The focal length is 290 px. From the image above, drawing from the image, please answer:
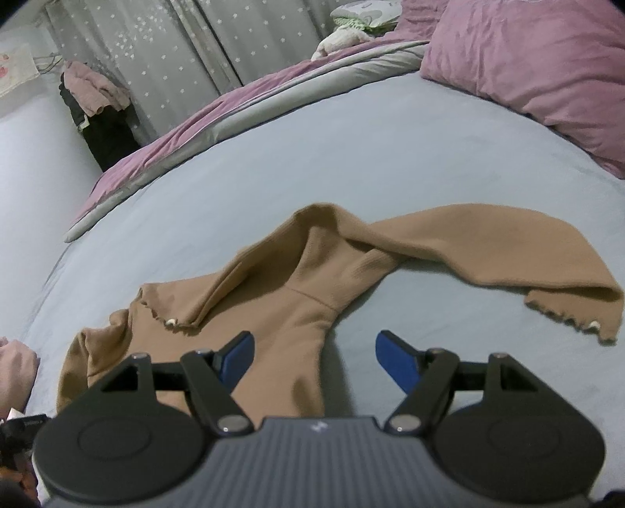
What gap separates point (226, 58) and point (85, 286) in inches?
77.27

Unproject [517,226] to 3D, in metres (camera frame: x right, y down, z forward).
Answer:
(0.185, -0.038, 0.223)

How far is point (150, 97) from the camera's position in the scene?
69.74 inches

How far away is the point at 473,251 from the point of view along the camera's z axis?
0.23 meters

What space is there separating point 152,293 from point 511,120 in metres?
0.60

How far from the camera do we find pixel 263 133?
2.386ft

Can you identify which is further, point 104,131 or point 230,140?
point 104,131

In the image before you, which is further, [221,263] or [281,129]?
[281,129]

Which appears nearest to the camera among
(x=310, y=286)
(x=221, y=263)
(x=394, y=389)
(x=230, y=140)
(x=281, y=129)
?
(x=394, y=389)

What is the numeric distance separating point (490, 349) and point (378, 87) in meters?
0.74

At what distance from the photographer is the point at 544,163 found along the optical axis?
10.50 inches

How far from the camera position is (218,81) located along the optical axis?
179.5cm

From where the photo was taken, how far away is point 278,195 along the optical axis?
0.44 m

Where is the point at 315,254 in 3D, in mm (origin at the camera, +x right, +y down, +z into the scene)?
(-3, -13, 293)

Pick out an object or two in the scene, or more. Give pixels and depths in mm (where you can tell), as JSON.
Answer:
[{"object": "frilled cuff", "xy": [566, 313]}, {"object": "pink pillow", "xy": [547, 66]}, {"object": "grey-blue bed sheet", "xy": [351, 165], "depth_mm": 420}]

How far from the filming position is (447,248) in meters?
0.24

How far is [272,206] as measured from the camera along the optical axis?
1.400 ft

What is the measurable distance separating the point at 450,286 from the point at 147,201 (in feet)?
2.87
